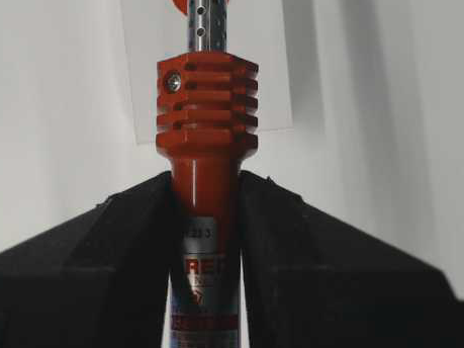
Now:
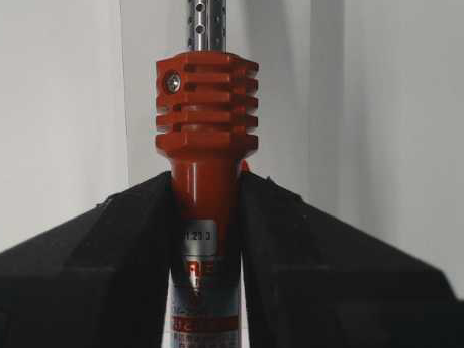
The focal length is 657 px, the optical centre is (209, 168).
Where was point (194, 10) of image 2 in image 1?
moved
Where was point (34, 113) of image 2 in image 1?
out of view
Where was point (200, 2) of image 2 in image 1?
moved
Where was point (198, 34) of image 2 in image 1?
moved
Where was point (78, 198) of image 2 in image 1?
[72, 52]
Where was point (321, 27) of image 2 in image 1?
out of view
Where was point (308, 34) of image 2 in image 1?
out of view
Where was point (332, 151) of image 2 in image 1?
out of view
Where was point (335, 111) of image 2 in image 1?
out of view
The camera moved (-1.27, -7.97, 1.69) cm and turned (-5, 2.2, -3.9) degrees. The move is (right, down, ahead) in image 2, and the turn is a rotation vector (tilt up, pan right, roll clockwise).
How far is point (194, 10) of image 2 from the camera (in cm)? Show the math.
Match in image 1: it moved, so can't triangulate
Estimated depth ≈ 15.5 cm
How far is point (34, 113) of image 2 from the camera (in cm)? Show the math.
Match in image 1: out of view, so can't triangulate
Estimated depth ≈ 22.0 cm
